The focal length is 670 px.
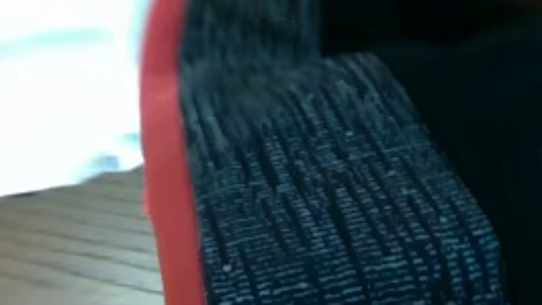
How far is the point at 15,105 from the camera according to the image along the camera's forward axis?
210mm

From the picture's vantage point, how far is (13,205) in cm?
27.2

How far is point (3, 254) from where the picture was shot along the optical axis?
27.4 cm

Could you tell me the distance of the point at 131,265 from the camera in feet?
0.911

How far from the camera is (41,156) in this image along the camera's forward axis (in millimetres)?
223

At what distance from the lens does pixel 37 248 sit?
27.4 centimetres

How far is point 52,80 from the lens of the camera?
215 mm
